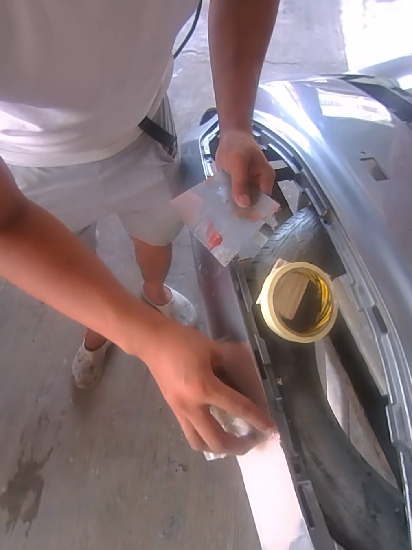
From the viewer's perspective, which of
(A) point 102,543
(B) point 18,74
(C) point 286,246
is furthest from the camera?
(A) point 102,543

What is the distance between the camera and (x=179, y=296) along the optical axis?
4.260ft

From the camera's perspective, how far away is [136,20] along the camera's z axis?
0.801ft

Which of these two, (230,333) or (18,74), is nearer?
(18,74)

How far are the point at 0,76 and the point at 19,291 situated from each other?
129.1 cm

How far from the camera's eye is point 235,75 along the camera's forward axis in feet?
1.293

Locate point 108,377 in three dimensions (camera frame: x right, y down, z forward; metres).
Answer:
(-0.391, 0.409, 1.188)

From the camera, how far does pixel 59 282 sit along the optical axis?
31.3cm

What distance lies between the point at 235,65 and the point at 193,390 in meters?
0.408

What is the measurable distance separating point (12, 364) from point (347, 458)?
128.9cm

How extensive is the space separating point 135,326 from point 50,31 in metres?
0.250

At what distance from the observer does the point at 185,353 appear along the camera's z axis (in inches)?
12.08

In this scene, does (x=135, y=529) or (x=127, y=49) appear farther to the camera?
(x=135, y=529)

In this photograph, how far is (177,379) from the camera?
0.300 metres

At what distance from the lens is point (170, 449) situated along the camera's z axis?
109.0cm

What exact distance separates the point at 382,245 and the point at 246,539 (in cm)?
112.2

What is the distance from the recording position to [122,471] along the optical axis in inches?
40.66

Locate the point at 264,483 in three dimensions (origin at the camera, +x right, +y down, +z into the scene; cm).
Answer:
(6.1, 21.5, 30.6)

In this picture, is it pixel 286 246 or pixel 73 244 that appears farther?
pixel 286 246

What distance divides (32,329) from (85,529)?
743 millimetres

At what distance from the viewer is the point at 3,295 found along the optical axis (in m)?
1.318

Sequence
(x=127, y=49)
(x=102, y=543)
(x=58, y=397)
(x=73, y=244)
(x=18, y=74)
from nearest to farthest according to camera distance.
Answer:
(x=18, y=74) → (x=127, y=49) → (x=73, y=244) → (x=102, y=543) → (x=58, y=397)

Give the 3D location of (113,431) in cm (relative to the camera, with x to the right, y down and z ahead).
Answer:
(-34.0, 57.5, 108.8)
